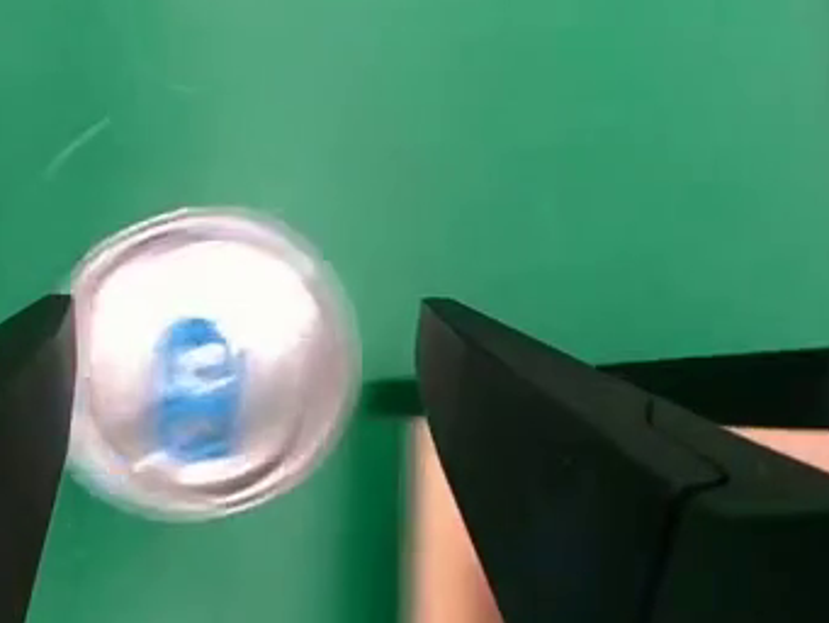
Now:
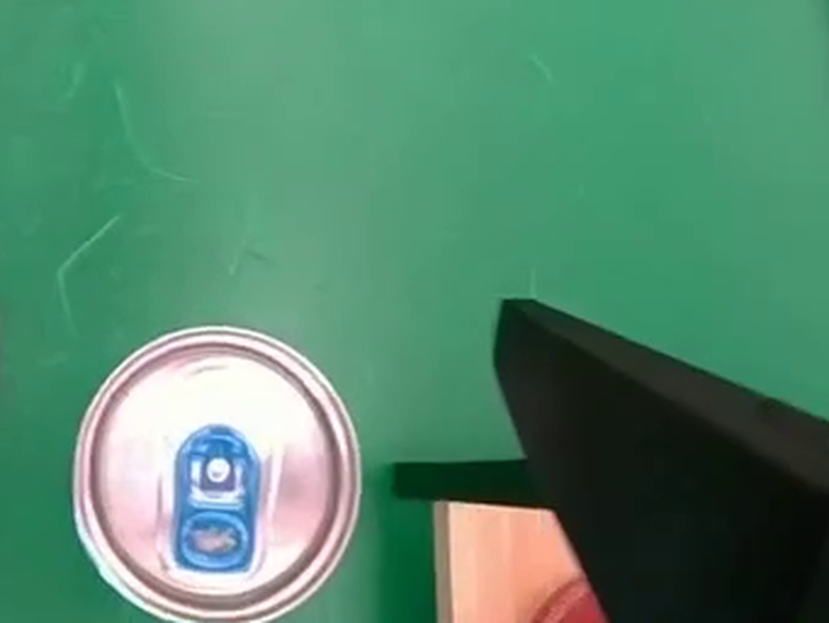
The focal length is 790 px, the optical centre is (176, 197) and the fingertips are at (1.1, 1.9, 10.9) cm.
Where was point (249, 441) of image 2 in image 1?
[235, 330]
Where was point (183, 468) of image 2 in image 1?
[166, 354]
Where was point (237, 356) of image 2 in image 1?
[229, 238]
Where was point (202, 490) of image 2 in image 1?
[184, 378]
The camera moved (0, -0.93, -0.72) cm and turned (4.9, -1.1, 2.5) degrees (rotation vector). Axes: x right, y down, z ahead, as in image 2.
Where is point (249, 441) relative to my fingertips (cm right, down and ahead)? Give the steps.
Match in image 1: (235, 330)
Lens distortion: small
Corrected for the turn = (235, 330) rotated by (-4.9, 1.1, -2.5) degrees = (259, 398)
Shift in y = 398 - 441 = -43 px
Pixels from centre = 398 - 197 = 201 px
Depth = (focal length * move down - pixels from centre * move ahead) / shift = (790 * (-0.93) - 201 * (-0.72)) / (-43) = (-734.7 - (-144.72)) / (-43) = -589.98 / (-43) = 13.7 cm
Right of the camera = (x - centre x) * depth / focal length = (249 - 176) * 13.7 / 790 = 1.3 cm
Down from the camera = (y - centre y) * depth / focal length = (441 - 197) * 13.7 / 790 = 4.2 cm
From the fingertips = (right, down, depth) - fingertips = (1.3, 4.2, 13.7) - (1.1, 1.9, 10.9) = (0.2, 2.3, 2.8) cm
Between the fingers? no
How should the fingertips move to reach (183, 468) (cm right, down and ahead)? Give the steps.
Match in image 1: (166, 354)
Lens distortion: small
Corrected for the turn = (166, 354) rotated by (-4.9, 1.1, -2.5) degrees = (190, 426)
Shift in y = 426 - 468 = -42 px
Pixels from centre = 426 - 197 = 229 px
Depth = (focal length * move down - pixels from centre * move ahead) / shift = (790 * (-0.93) - 229 * (-0.72)) / (-42) = (-734.7 - (-164.88)) / (-42) = -569.82 / (-42) = 13.6 cm
Right of the camera = (x - centre x) * depth / focal length = (183 - 176) * 13.6 / 790 = 0.1 cm
Down from the camera = (y - centre y) * depth / focal length = (468 - 197) * 13.6 / 790 = 4.7 cm
From the fingertips = (right, down, depth) - fingertips = (0.1, 4.7, 13.6) - (1.1, 1.9, 10.9) = (-1.0, 2.8, 2.7) cm
Between the fingers? no
